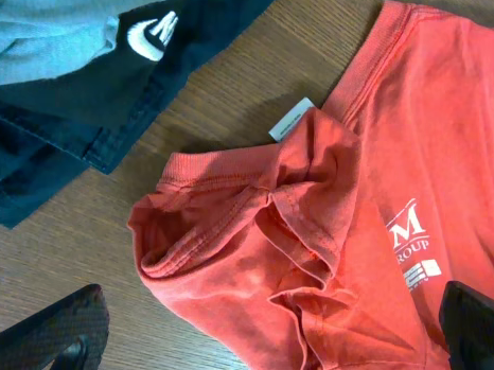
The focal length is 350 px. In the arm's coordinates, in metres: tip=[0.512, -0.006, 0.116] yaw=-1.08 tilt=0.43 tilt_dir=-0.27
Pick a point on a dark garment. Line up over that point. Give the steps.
Dark garment: pixel (15, 151)
Spot straight below the gripper: (220, 215)
Gap right in the image: about -0.093 m
Gap up in the image: about 0.036 m
Image right, in the arm's axes = (cos(yaw), sin(yaw)) = (cos(-1.08), sin(-1.08)) = (0.471, -0.882)
Image up, in the arm's axes = (-sin(yaw), cos(yaw)) = (0.882, 0.471)
Move = gap right * image right + gap up * image up = -0.093 * (0.471, -0.882) + 0.036 * (0.882, 0.471) = (-0.012, 0.099) m
Goal = tip + move = (0.512, -0.006) + (-0.012, 0.099) = (0.500, 0.093) m
Length of the move = sqrt((-0.012)^2 + 0.099^2) = 0.100 m
Lined up before moving (within 0.02 m)? 0.100 >= 0.02, so no
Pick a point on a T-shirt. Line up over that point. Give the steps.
T-shirt: pixel (310, 233)
Spot straight below the gripper: (220, 215)
Gap right in the image: about 0.045 m
Gap up in the image: about -0.008 m
Image right, in the arm's axes = (cos(yaw), sin(yaw)) = (cos(-1.08), sin(-1.08)) = (0.471, -0.882)
Image up, in the arm's axes = (-sin(yaw), cos(yaw)) = (0.882, 0.471)
Move = gap right * image right + gap up * image up = 0.045 * (0.471, -0.882) + (-0.008) * (0.882, 0.471) = (0.014, -0.043) m
Goal = tip + move = (0.512, -0.006) + (0.014, -0.043) = (0.526, -0.049) m
Length of the move = sqrt(0.014^2 + (-0.043)^2) = 0.045 m
Lined up before moving (within 0.02 m)? 0.045 >= 0.02, so no
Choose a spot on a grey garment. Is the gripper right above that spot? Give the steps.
Grey garment: pixel (19, 35)
Spot straight below the gripper: (220, 215)
Gap right in the image: about -0.073 m
Gap up in the image: about 0.078 m
Image right, in the arm's axes = (cos(yaw), sin(yaw)) = (cos(-1.08), sin(-1.08)) = (0.471, -0.882)
Image up, in the arm's axes = (-sin(yaw), cos(yaw)) = (0.882, 0.471)
Move = gap right * image right + gap up * image up = -0.073 * (0.471, -0.882) + 0.078 * (0.882, 0.471) = (0.034, 0.101) m
Goal = tip + move = (0.512, -0.006) + (0.034, 0.101) = (0.546, 0.095) m
Length of the move = sqrt(0.034^2 + 0.101^2) = 0.107 m
Lined up (within 0.02 m)? 0.107 >= 0.02, so no
